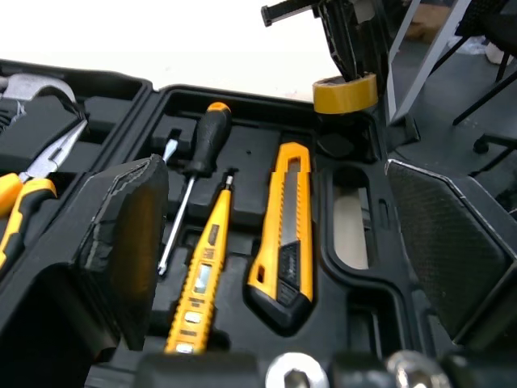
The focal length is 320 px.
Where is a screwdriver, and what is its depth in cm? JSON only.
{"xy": [192, 318], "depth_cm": 16.0}
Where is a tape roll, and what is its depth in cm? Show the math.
Pixel: (338, 96)
Endpoints: (314, 96), (377, 92)
Size in pixels = √((377 − 314)² + (96 − 92)²) = 63 px
Physical size ≈ 4.6 cm
Distance from the camera = focal length × physical size / size in pixels = 320 × 4.6 / 63 = 23.4 cm
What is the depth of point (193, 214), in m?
0.212
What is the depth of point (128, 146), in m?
0.229
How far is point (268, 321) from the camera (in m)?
0.170
